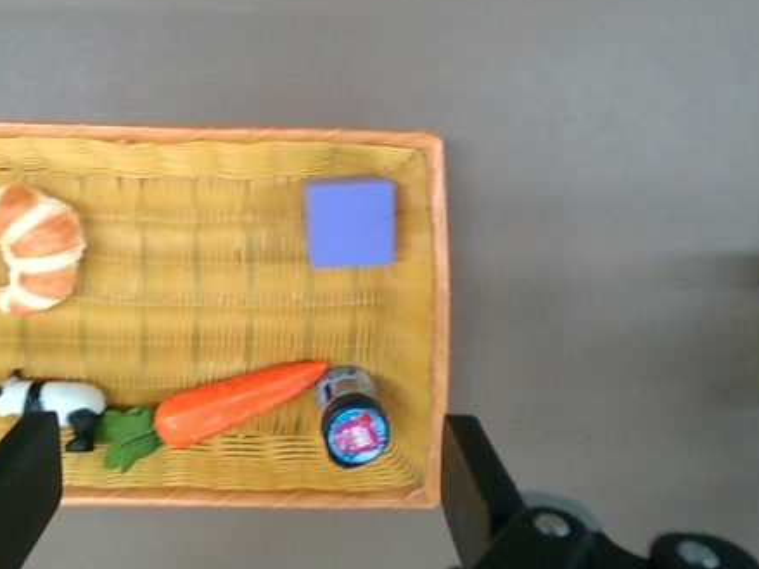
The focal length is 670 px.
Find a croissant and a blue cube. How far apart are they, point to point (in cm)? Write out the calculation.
Croissant: pixel (35, 229), depth ≈ 48.6 cm
Blue cube: pixel (350, 211), depth ≈ 48.0 cm
Gap across the image ≈ 22.8 cm
Depth gap = 48.6 − 48.0 = 0.6 cm
Straight-line distance = √(gap across the image² + depth gap²) = √(22.8² + 0.6²) = 22.8 cm
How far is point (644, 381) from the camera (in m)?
0.572
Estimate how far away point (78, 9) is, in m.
0.526
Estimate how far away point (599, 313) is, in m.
0.565
